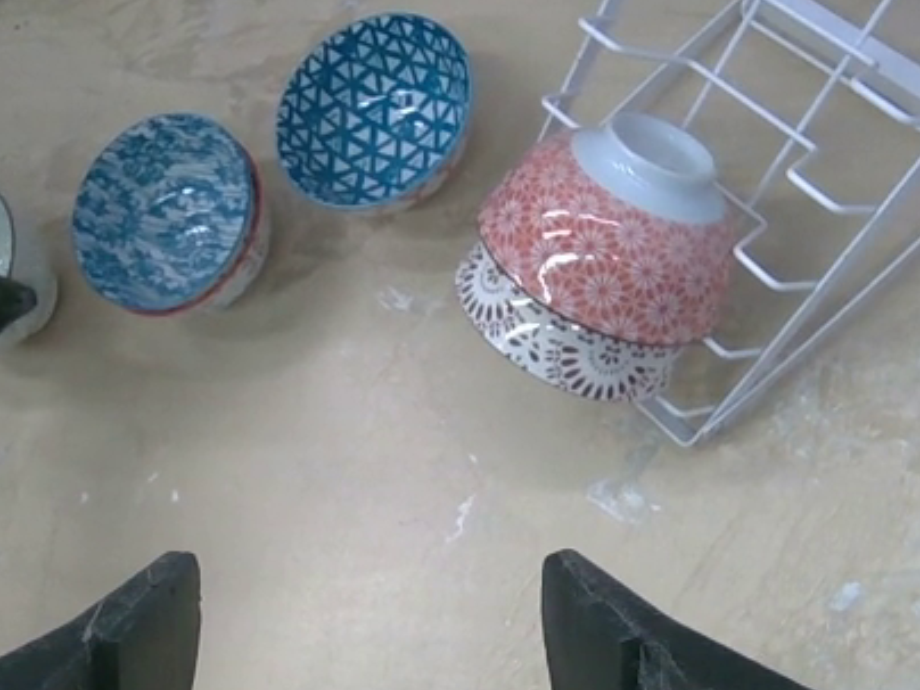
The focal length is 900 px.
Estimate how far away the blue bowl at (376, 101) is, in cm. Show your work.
Real size: about 11.0 cm
Opposite edges: (278, 112), (470, 112)
Size in the image = 470 - 278 = 192 px
Distance from the camera = focal length * real size / size in the image = 900 * 11.0 / 192 = 51.6 cm
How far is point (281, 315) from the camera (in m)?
0.551
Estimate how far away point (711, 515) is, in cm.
43.4
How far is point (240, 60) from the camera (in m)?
0.603
